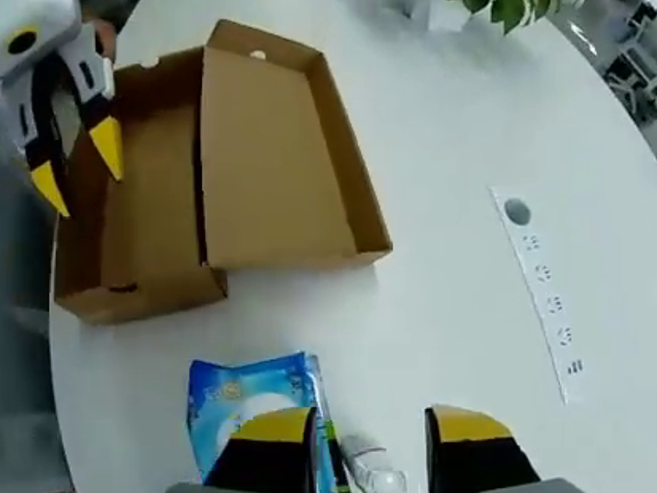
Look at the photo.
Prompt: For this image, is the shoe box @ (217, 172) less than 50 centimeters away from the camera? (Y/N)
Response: Y.

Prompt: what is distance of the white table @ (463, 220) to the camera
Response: It's roughly 37.1 centimeters from the lens.

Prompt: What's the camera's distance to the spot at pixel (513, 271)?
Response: The depth is 34.8 centimeters.

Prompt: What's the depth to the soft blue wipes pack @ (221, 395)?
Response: Depth: 24.6 centimeters.

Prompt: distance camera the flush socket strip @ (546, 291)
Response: It's 34.0 centimeters away.

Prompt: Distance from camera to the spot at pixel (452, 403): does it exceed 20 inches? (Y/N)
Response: N.

